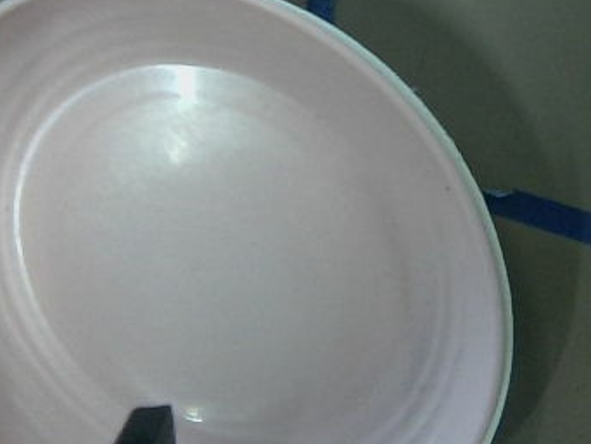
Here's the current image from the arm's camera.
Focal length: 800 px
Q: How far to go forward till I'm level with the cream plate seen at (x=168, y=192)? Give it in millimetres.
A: Roughly 113 mm.
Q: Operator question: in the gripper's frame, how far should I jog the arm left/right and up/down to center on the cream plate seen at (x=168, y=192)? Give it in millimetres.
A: Left by 74 mm, up by 25 mm.
